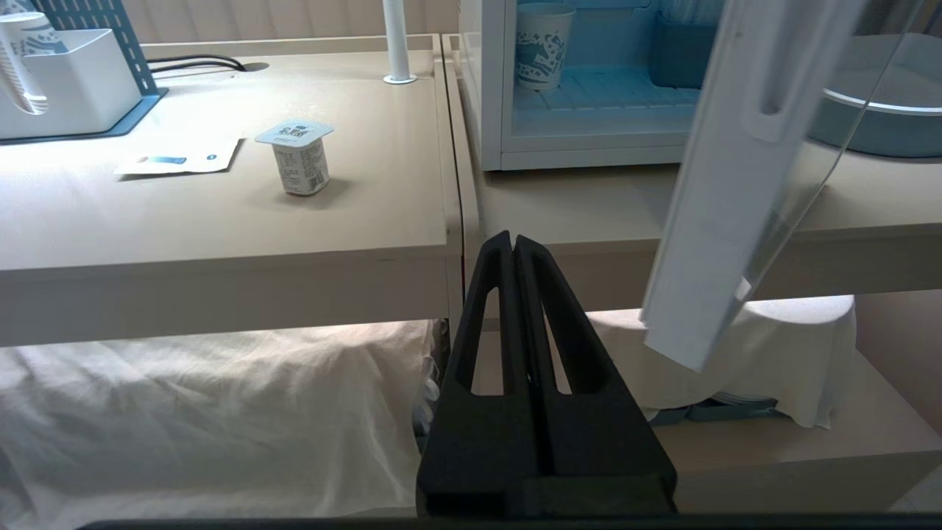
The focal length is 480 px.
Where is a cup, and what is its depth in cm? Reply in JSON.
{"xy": [296, 155], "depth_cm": 48.8}
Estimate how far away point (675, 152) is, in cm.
53.7
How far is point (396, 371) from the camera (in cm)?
74.5
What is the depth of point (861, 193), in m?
0.522
